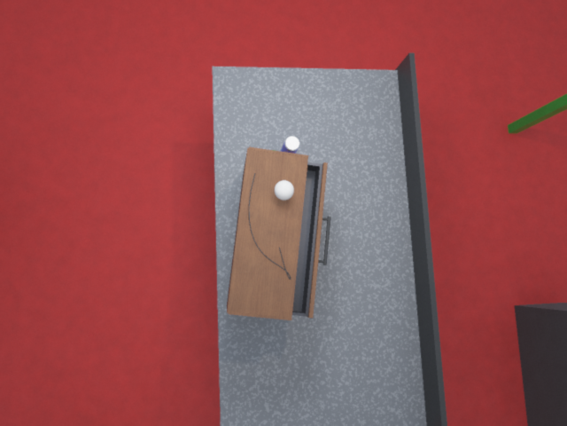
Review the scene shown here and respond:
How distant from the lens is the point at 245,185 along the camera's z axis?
1.29 meters

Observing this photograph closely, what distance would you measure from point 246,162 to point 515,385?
205.8 cm

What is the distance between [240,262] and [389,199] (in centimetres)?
69.2

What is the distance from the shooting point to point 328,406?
152.8cm

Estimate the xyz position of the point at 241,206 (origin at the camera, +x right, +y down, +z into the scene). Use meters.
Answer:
(-0.123, -0.019, 1.282)

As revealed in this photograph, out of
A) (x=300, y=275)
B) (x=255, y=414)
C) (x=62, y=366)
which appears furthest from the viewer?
(x=62, y=366)

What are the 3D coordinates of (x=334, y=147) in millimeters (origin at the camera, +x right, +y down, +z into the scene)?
(194, -248, 1664)

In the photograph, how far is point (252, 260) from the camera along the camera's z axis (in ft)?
4.15

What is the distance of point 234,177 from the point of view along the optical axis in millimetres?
1598

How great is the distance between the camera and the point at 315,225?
1330 millimetres

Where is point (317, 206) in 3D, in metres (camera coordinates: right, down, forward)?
(0.104, -0.020, 1.339)

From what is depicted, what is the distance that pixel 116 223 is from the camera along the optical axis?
87.72 inches

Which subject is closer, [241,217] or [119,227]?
[241,217]

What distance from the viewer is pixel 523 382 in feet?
7.83

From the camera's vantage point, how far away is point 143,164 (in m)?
2.29

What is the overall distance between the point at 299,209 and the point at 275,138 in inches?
17.18

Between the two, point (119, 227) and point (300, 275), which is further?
point (119, 227)

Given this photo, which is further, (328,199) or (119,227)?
(119,227)

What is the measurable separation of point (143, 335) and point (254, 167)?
1293mm

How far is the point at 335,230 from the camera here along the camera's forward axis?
63.76 inches

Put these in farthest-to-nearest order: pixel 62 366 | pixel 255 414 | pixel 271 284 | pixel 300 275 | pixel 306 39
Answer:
pixel 306 39
pixel 62 366
pixel 255 414
pixel 300 275
pixel 271 284

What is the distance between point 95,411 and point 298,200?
62.03 inches

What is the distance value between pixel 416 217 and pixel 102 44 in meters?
1.88
